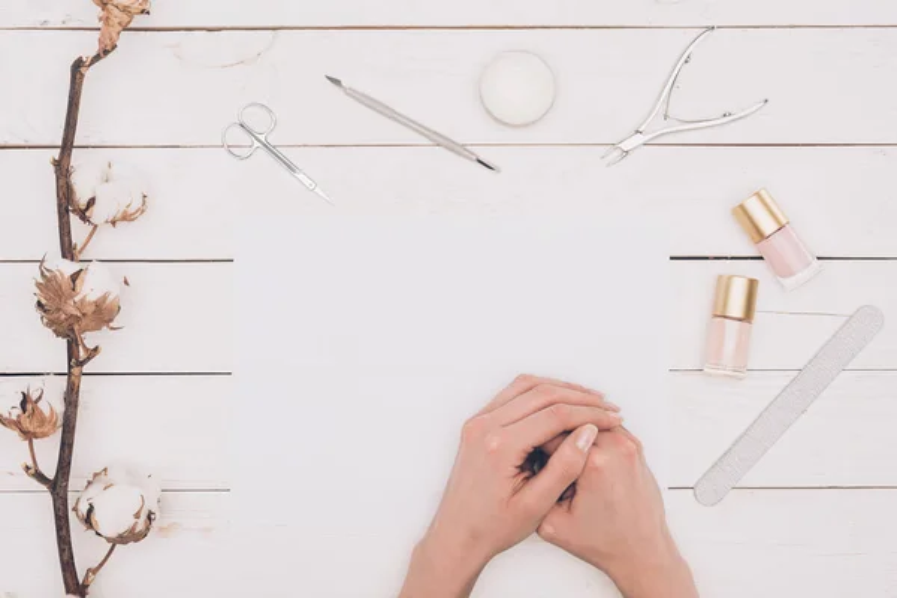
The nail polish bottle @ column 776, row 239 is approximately three centimetres in width.
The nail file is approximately two centimetres in width.
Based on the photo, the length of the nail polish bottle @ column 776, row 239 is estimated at seven centimetres.
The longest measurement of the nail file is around eighteen centimetres.
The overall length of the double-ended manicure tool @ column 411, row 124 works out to thirteen centimetres.
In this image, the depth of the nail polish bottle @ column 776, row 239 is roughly seventy-seven centimetres.
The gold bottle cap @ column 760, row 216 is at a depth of seventy-seven centimetres.
